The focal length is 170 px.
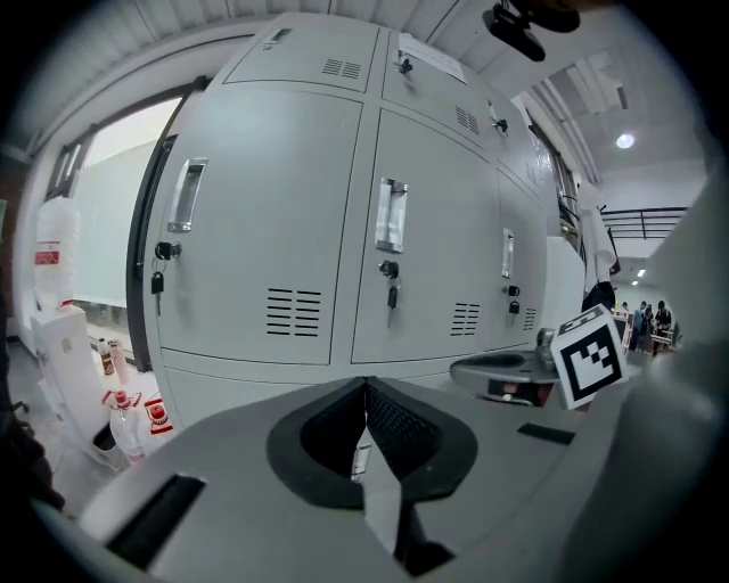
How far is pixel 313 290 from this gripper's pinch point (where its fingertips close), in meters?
0.137

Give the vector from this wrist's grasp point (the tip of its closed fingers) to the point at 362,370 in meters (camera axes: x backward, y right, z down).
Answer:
(-0.134, -0.008, 0.062)

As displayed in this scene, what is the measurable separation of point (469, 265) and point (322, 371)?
302 mm

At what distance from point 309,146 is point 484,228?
335 millimetres

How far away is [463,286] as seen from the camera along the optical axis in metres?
0.280

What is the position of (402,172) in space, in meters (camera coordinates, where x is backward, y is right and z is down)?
(-0.228, 0.061, -0.186)

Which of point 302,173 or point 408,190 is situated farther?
point 408,190

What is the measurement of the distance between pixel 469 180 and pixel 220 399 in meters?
0.569

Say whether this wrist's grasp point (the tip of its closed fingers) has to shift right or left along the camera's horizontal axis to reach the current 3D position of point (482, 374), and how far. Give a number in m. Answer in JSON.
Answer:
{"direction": "right", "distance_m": 0.127}

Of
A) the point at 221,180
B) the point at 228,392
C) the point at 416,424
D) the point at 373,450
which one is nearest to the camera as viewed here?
the point at 416,424

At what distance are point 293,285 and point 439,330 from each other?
23.9cm

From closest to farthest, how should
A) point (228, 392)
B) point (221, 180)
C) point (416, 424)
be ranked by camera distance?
point (416, 424) → point (221, 180) → point (228, 392)

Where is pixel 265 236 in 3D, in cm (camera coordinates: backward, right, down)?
(-19.0, -11.9, -7.1)

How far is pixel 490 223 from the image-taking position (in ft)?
0.945

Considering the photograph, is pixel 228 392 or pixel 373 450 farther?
pixel 373 450

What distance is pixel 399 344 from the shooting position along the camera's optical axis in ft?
0.839

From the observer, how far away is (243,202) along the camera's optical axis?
176 mm

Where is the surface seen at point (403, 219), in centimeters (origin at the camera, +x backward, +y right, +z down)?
(-23.6, 6.0, -10.9)

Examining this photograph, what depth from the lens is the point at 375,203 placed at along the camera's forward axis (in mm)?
222

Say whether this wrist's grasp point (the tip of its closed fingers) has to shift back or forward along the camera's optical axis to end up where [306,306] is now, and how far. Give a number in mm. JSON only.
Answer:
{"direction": "forward", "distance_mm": 103}

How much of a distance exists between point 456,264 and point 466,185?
16.0 cm

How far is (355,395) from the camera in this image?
0.309 feet

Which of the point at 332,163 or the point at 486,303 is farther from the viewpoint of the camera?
the point at 486,303

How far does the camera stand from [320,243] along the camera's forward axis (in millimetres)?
209

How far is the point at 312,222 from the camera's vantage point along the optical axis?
20.3 centimetres

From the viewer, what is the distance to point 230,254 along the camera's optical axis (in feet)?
0.590

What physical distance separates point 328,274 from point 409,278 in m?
0.117
